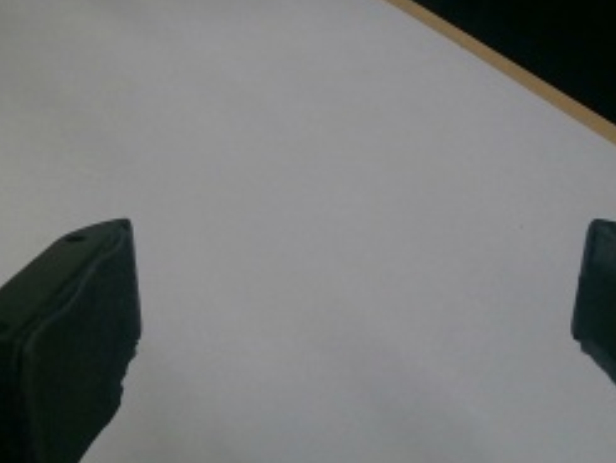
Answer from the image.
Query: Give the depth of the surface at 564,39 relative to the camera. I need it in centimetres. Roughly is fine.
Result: 149
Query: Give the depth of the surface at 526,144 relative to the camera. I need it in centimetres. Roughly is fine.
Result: 34
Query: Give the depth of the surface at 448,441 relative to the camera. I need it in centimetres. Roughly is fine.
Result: 17
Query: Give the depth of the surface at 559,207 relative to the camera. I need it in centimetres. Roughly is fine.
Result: 29
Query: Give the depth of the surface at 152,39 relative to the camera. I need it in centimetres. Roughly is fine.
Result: 30
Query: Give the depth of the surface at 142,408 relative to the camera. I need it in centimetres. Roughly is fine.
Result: 15
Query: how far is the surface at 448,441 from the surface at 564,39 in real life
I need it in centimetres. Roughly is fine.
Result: 160
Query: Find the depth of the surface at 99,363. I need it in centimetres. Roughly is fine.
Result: 8
